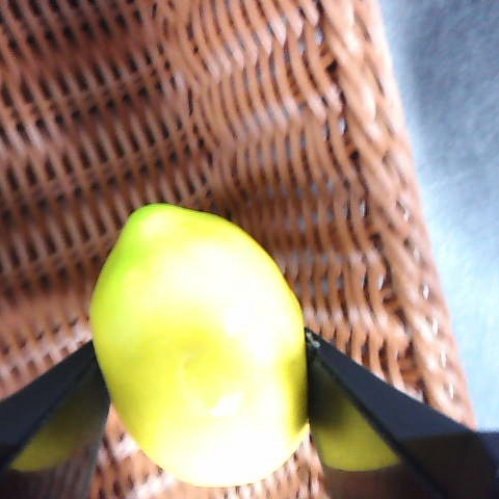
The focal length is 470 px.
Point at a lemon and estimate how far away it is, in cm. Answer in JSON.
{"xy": [199, 347], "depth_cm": 10.1}
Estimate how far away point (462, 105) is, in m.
0.195
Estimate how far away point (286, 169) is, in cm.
13.6
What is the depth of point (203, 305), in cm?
10.1
